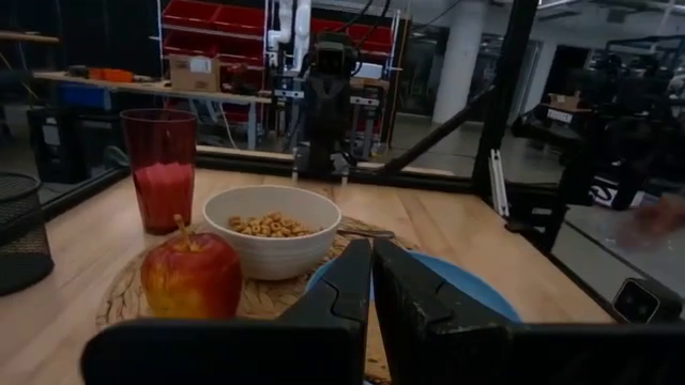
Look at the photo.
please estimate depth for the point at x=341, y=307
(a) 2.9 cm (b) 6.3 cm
(b) 6.3 cm
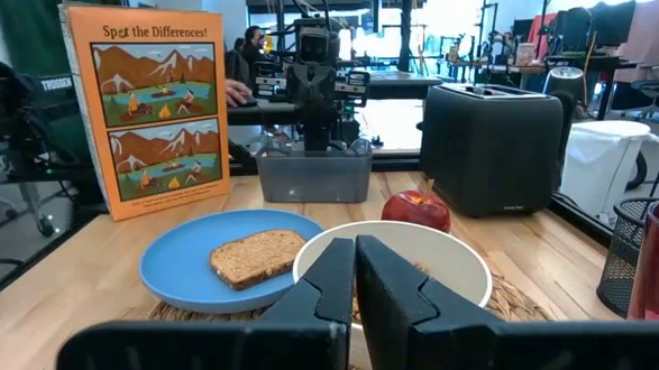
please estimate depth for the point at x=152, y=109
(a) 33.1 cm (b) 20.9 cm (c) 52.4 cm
(c) 52.4 cm
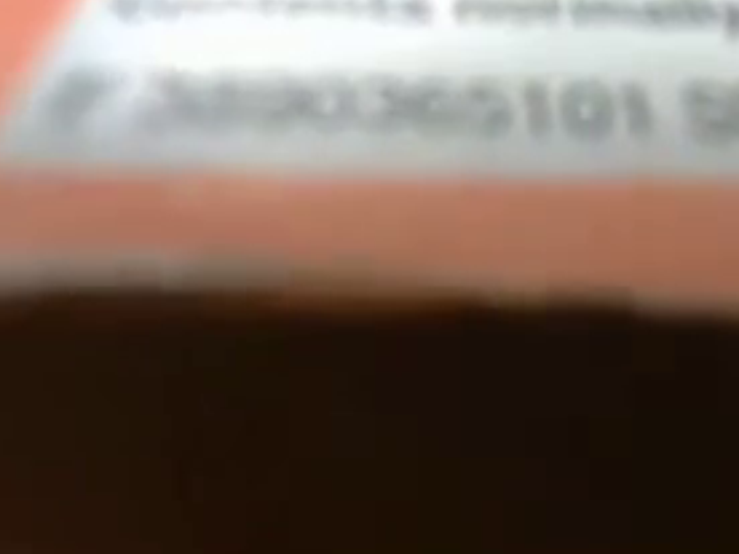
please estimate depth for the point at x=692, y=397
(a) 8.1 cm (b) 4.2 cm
(b) 4.2 cm
